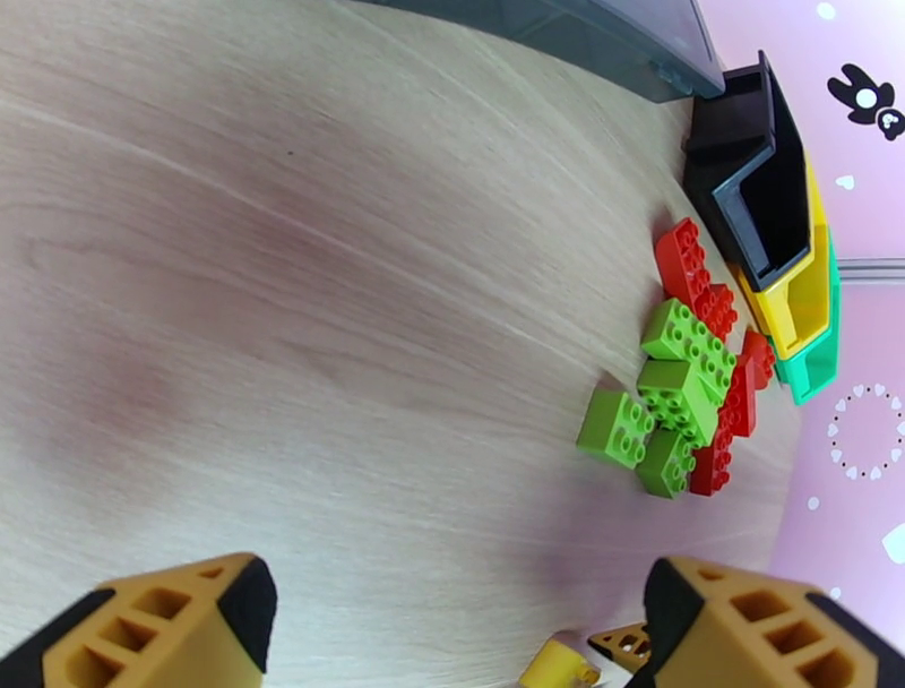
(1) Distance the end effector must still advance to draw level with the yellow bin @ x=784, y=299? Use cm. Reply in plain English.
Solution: Looking down the gripper's axis, the fingertips are behind the yellow bin @ x=784, y=299 by 26.3 cm.
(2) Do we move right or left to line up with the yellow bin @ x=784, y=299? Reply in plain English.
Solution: The lateral correction needed for the yellow bin @ x=784, y=299 is to the right.
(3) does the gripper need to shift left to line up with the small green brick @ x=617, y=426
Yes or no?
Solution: no
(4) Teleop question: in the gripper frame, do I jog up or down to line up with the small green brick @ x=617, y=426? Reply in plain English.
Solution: In the gripper's frame, the vertical direction toward the small green brick @ x=617, y=426 is down.
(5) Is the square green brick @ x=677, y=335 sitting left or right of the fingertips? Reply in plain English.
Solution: In this image, the square green brick @ x=677, y=335 sits on the gripper's right.
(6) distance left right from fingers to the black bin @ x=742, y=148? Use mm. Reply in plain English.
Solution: The TCP must translate sideways to align with the black bin @ x=742, y=148, by 199 mm right.
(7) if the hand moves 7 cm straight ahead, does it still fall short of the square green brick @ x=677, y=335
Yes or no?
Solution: yes
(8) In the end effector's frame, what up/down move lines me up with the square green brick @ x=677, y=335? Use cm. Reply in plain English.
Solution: The up/down offset of the square green brick @ x=677, y=335 from the tool axis, in the gripper frame, is 2.1 cm down.
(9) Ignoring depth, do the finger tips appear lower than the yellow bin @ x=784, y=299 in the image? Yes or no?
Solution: Yes.
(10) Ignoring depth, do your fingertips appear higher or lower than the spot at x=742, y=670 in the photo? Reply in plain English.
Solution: The fingertips are higher in the photo.
